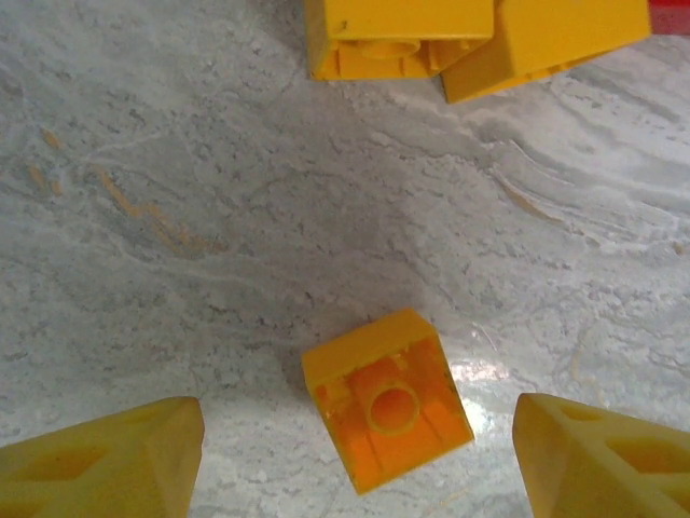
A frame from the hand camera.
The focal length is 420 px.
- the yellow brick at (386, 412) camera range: 10.1 cm
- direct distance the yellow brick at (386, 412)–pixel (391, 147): 6.6 cm
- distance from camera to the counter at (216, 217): 10.5 cm
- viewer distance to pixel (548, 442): 7.7 cm
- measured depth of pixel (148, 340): 10.6 cm
